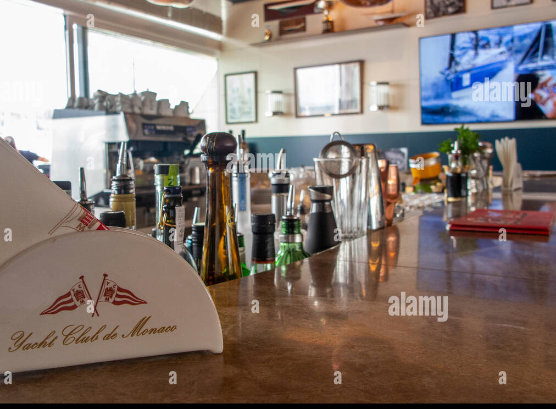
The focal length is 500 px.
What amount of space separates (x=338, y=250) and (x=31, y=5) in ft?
16.9

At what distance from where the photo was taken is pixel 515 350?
0.53 meters

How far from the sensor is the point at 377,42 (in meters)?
6.59

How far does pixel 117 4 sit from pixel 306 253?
562 centimetres

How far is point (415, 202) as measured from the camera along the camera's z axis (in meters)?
2.32

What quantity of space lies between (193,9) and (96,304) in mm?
7222

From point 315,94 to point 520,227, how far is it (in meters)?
5.85

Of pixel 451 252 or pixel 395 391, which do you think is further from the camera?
pixel 451 252

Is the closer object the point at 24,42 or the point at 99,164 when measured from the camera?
the point at 99,164

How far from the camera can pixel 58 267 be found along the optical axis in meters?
0.44

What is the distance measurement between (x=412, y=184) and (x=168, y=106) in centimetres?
210

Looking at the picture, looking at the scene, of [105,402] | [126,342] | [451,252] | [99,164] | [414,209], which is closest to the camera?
[105,402]

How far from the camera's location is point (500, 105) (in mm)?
5864

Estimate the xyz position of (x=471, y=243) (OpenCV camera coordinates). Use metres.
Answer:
(0.46, 0.09, 1.23)

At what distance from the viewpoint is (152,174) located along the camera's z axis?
3.92m

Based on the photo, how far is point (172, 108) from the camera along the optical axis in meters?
4.45

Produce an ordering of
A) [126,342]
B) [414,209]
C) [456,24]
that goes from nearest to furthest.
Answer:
[126,342]
[414,209]
[456,24]

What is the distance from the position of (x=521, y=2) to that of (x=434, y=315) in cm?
614

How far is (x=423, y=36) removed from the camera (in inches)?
248

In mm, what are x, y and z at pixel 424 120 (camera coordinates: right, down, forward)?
(1821, -1043, 6312)

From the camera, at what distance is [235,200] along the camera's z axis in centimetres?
130

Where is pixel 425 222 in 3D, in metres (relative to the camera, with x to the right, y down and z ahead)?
(0.47, 0.06, 1.65)
